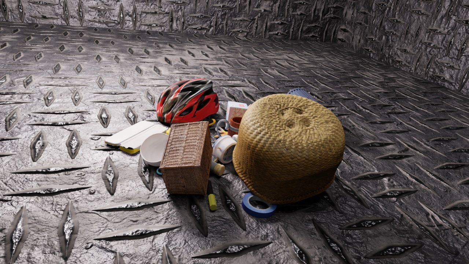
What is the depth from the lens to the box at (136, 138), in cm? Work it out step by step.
Edges: (104, 142), (167, 128)
True size across the line of sight ~ 22.4 cm
Size in pixels = sqrt((167 - 104)**2 + (142 - 128)**2) = 65 px
Focal length ~ 340 px
Depth = focal length * true size / size in pixels = 340 * 22.4 / 65 = 117.2 cm
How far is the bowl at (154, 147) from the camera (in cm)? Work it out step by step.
Edges: (162, 132), (152, 165)
True size across the line of sight ~ 10.7 cm
Size in pixels = sqrt((162 - 152)**2 + (165 - 132)**2) = 34 px
Depth = focal length * true size / size in pixels = 340 * 10.7 / 34 = 107.0 cm
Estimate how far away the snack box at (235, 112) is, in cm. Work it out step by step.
Edges: (226, 107), (247, 107)
True size across the line of sight ~ 8.4 cm
Size in pixels = 247 - 226 = 21 px
Depth = focal length * true size / size in pixels = 340 * 8.4 / 21 = 136.0 cm
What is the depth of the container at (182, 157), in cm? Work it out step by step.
Edges: (187, 122), (187, 194)
True size across the line of sight ~ 20.3 cm
Size in pixels = 194 - 122 = 72 px
Depth = focal length * true size / size in pixels = 340 * 20.3 / 72 = 95.9 cm
